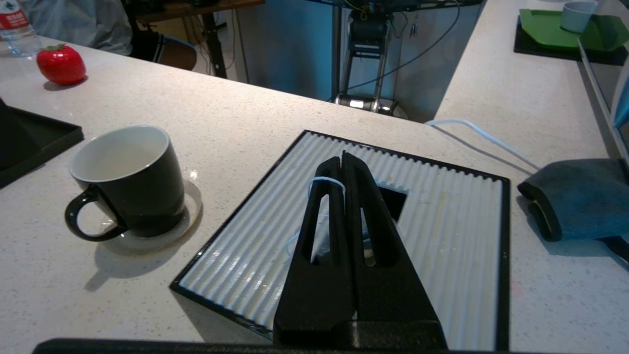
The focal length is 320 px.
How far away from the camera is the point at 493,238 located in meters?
0.145

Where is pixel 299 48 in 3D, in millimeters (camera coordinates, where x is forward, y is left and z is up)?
(1707, 88, 702)

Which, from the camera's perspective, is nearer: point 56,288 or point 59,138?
point 56,288

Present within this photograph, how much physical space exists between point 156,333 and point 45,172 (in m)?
0.328

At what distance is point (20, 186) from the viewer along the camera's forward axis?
420mm

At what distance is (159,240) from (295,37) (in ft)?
5.134

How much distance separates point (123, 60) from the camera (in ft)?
2.382

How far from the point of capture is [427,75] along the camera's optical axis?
1502 millimetres

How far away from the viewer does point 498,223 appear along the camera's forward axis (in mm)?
153

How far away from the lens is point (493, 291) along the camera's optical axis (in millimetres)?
127

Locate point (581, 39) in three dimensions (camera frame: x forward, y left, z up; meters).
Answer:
(0.644, -0.549, 0.287)

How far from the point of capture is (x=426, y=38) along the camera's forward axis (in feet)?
4.582

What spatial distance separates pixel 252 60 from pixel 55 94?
142.1cm

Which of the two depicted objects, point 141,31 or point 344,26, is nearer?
point 141,31

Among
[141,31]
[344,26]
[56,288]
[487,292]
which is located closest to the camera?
[487,292]

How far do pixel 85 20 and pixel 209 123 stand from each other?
1038 millimetres

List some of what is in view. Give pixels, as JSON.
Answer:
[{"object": "thin white string", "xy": [333, 180]}]

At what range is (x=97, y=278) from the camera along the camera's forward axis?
316 millimetres
